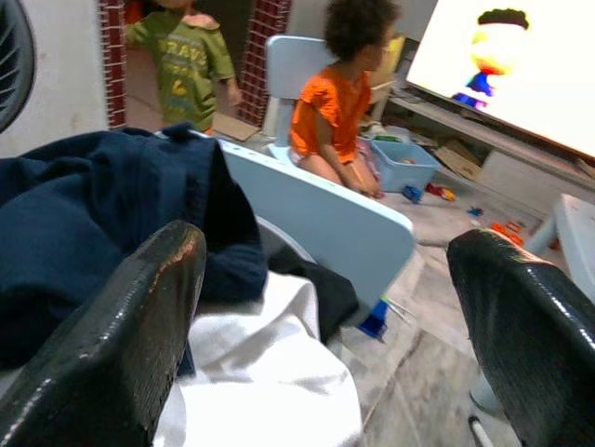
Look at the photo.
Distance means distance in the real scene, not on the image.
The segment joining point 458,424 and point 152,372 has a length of 115.2 centimetres.
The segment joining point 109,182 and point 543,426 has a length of 22.1 centimetres.
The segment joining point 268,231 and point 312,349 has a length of 18.0 centimetres.
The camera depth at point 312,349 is 28.7 centimetres.
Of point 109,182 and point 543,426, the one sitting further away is point 109,182.
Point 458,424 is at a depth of 99.5 centimetres.
